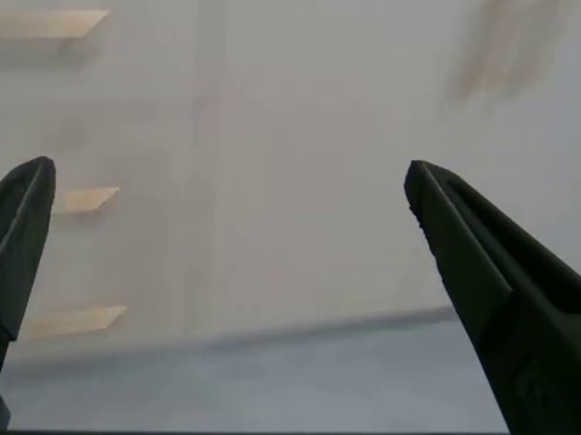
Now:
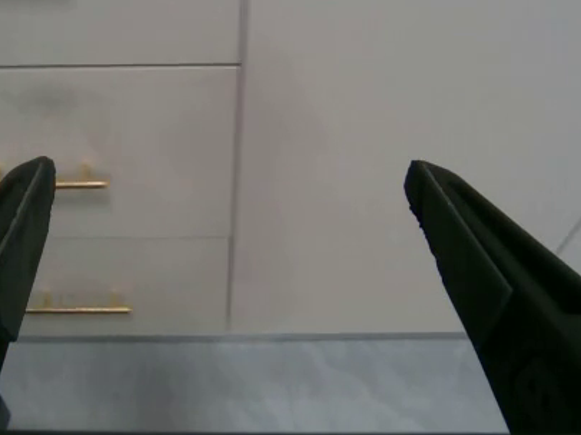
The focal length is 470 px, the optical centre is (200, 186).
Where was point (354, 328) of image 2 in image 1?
[295, 332]
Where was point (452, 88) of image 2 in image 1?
[342, 132]
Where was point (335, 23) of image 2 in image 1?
[270, 93]
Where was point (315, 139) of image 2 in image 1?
[261, 171]
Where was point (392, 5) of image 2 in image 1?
[302, 81]
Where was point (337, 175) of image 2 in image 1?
[276, 197]
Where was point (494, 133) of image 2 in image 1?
[371, 162]
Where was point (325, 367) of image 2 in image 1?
[276, 372]
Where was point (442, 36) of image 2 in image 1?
[332, 100]
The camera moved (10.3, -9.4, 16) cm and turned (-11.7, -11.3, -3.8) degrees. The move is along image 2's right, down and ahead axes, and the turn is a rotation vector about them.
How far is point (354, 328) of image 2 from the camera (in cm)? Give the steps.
Same point in image 1: (295, 332)
Lens distortion: small
Corrected for the turn = (295, 332) rotated by (11.7, 11.3, 3.8) degrees = (383, 246)
Shift in y = 246 - 328 = -82 px
Pixels from centre = 246 - 186 = 60 px
Depth = (focal length * move down - pixels from centre * move ahead) / shift = (470 * (-9.4) - 60 * 16) / (-82) = (-4418 - 960) / (-82) = -5378 / (-82) = 65.6 cm
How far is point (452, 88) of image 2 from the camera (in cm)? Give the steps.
Same point in image 1: (342, 132)
Lens distortion: small
Corrected for the turn = (342, 132) rotated by (11.7, 11.3, 3.8) degrees = (468, 36)
Shift in y = 36 - 88 = -52 px
Pixels from centre = 36 - 186 = -150 px
Depth = (focal length * move down - pixels from centre * move ahead) / shift = (470 * (-9.4) - (-150) * 16) / (-52) = (-4418 - (-2400)) / (-52) = -2018 / (-52) = 38.8 cm
